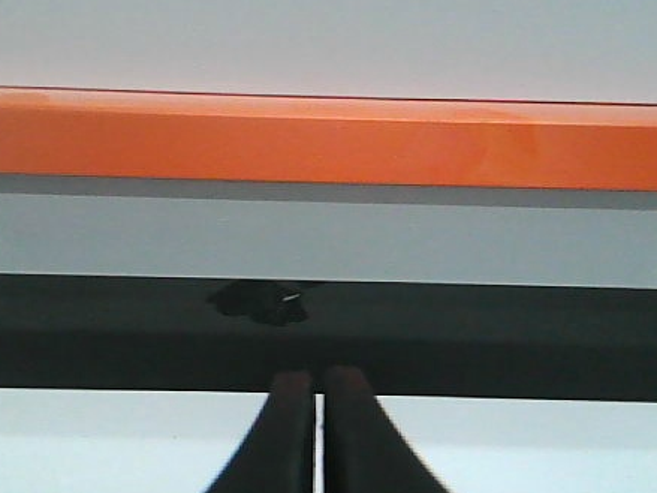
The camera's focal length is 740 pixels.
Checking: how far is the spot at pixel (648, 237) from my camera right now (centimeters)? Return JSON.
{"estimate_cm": 24.4}
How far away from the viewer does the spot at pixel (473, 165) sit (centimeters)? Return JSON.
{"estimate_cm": 21.7}
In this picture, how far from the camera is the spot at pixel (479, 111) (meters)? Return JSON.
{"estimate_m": 0.222}
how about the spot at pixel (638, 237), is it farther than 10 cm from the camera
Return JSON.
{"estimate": true}
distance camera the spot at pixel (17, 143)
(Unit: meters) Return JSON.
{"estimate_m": 0.212}
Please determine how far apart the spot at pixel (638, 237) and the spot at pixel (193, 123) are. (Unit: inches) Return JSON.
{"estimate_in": 5.8}
